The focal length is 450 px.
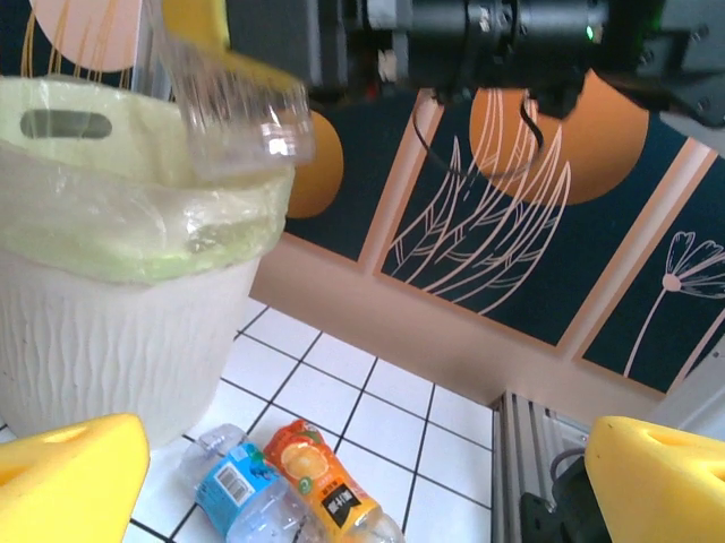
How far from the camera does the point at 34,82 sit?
410mm

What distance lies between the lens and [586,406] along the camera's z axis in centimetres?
74.1

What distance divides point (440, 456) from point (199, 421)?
1.001 feet

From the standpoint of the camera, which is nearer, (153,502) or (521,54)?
(521,54)

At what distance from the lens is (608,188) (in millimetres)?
619

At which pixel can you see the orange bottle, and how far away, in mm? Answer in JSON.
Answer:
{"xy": [323, 476], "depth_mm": 432}

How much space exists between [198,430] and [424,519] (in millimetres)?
270

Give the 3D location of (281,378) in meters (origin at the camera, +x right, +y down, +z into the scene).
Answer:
(-0.108, 0.143, 0.615)

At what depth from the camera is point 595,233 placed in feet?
2.113

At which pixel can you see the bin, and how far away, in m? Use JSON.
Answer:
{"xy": [103, 307], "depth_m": 0.333}

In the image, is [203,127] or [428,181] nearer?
[203,127]

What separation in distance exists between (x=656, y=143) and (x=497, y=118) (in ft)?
0.681

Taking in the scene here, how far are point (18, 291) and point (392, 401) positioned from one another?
0.471 metres

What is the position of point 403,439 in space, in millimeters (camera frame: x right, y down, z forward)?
(57, 218, 589)

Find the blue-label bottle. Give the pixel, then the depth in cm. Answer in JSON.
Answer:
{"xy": [244, 492], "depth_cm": 38.2}

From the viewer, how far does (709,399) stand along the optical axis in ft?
1.156

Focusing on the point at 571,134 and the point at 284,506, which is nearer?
the point at 284,506

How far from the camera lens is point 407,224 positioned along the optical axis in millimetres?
713

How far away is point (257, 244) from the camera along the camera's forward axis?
37.6 centimetres

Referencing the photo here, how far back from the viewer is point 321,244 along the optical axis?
2.501 feet
